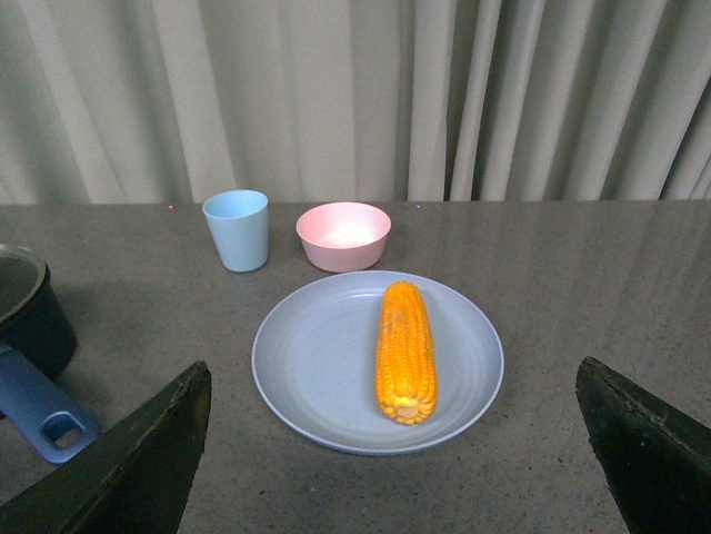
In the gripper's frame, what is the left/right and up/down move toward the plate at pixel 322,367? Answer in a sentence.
It's 3.9 centimeters to the left and 20.9 centimeters down in the gripper's frame.

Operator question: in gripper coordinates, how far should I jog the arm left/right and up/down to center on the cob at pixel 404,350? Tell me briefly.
It's 3.2 centimeters to the right and 16.8 centimeters down.

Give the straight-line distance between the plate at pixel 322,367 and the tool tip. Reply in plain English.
Straight-line range from the fingertips to the plate at pixel 322,367: 31.5 centimeters.

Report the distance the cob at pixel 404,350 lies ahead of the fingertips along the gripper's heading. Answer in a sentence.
Projected onto the approach axis, the distance from the fingertips to the cob at pixel 404,350 comes to 20.6 centimeters.

